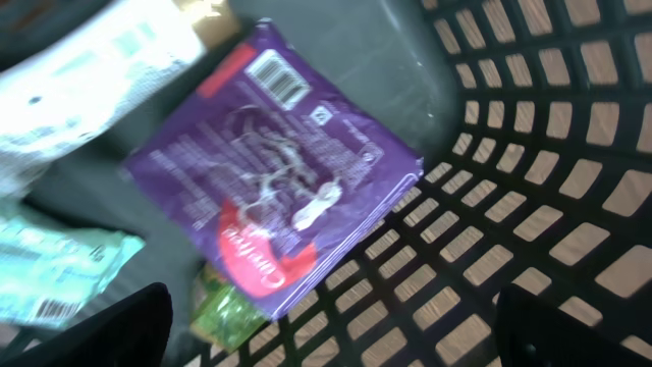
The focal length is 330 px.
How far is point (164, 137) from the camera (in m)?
0.183
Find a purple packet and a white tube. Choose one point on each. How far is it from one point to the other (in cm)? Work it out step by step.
Purple packet: pixel (275, 194), depth ~ 17.4 cm
White tube: pixel (83, 70), depth ~ 17.0 cm
Gap in the image plane ~ 11.9 cm
Depth gap = 17.4 - 17.0 = 0.4 cm
Straight-line distance = sqrt(gap in the image plane**2 + depth gap**2) = sqrt(11.9**2 + 0.4**2) = 11.9 cm
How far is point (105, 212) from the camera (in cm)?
23.5
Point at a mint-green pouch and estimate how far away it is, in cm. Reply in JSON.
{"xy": [51, 270], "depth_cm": 20.7}
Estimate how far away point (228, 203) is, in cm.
17.6
